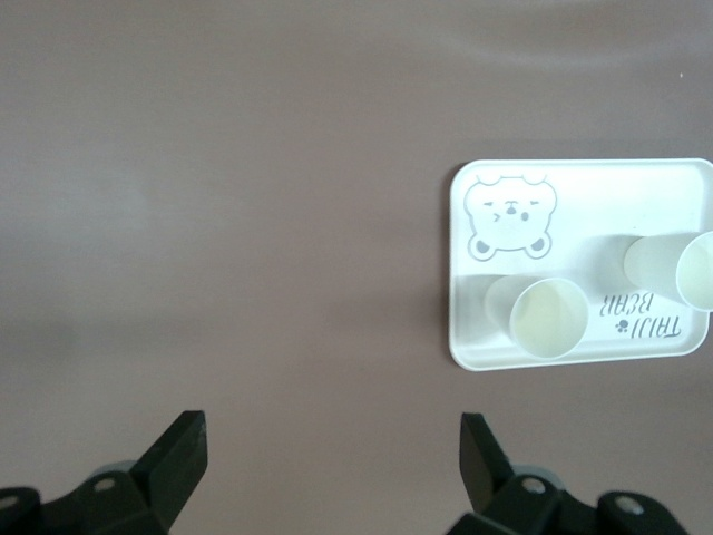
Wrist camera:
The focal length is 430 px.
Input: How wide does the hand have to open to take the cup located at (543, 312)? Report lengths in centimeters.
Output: About 9.4cm, judging by the image.
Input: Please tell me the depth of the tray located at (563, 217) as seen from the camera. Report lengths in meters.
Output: 0.463m from the camera.
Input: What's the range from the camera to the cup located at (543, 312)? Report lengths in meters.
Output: 0.430m from the camera.
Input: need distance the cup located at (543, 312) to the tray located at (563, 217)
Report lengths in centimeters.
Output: My estimate is 11.0cm.
